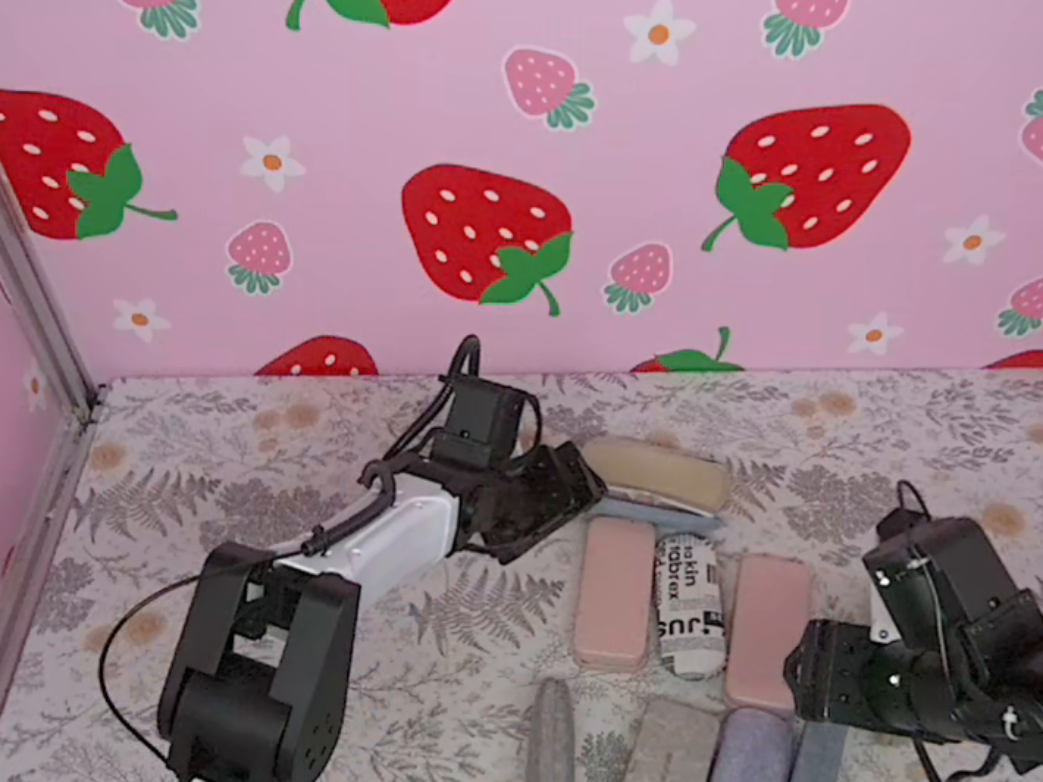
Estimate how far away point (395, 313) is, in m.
1.18
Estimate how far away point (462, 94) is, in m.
1.00
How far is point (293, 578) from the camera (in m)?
0.64
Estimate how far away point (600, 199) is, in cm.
108.4
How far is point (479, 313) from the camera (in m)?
1.19
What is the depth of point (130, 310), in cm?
118.5
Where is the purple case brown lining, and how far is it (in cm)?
(749, 778), 90.3 cm
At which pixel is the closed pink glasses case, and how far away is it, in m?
(616, 574), 1.062 m
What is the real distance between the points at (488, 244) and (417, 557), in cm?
47.5
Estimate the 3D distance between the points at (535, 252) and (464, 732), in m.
0.50
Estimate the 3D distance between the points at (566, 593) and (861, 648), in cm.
41.0
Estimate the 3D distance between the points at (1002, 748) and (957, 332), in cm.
78.0
